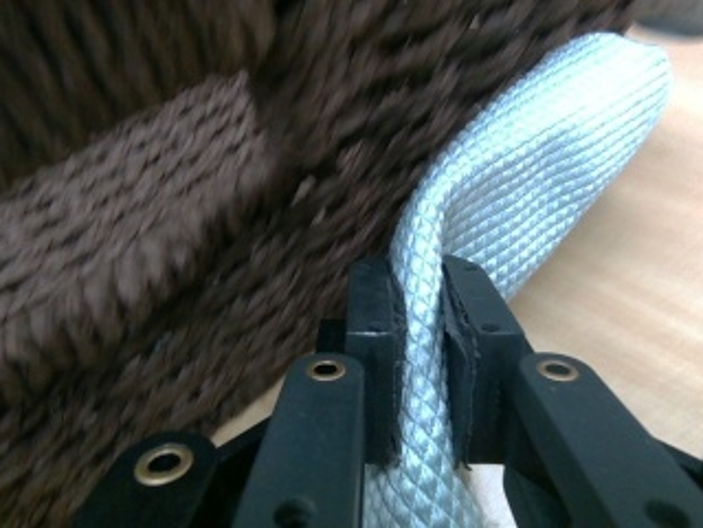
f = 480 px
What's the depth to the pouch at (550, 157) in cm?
11.9
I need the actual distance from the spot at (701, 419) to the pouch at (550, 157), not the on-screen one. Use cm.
7.8
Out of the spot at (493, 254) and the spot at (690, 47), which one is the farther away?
spot at (690, 47)
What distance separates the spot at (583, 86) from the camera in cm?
12.3
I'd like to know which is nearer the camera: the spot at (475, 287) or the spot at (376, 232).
spot at (475, 287)
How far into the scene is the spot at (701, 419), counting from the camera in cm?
11.9
